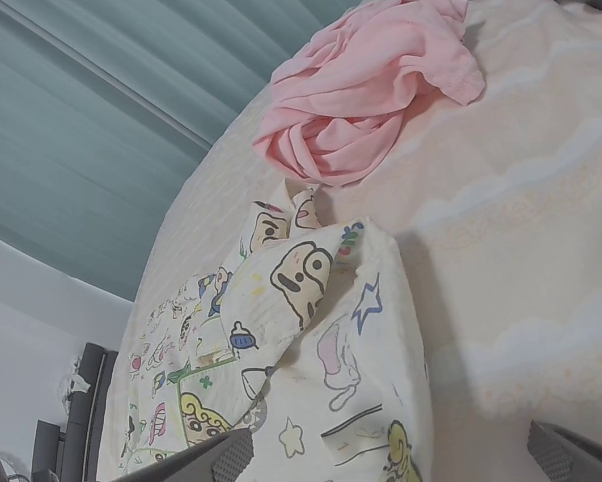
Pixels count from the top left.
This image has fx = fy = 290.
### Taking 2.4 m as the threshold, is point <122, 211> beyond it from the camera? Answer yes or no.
No

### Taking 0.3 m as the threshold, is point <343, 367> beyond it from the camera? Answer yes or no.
No

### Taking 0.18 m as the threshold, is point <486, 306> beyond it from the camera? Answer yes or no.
No

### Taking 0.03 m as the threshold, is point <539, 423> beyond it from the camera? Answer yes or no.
Yes

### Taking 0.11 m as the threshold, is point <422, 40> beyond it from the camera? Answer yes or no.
Yes

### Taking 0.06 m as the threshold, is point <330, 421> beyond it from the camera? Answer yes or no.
Yes

